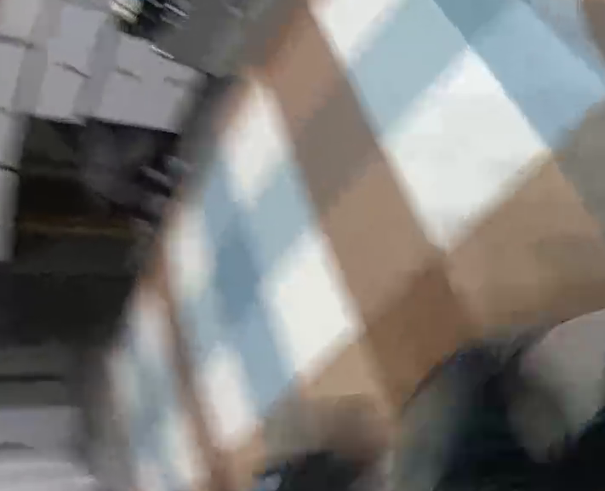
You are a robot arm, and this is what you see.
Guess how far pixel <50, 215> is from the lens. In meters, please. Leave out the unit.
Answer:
1.74
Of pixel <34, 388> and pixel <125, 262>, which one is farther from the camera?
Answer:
pixel <34, 388>
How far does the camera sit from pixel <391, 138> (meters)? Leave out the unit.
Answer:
0.27
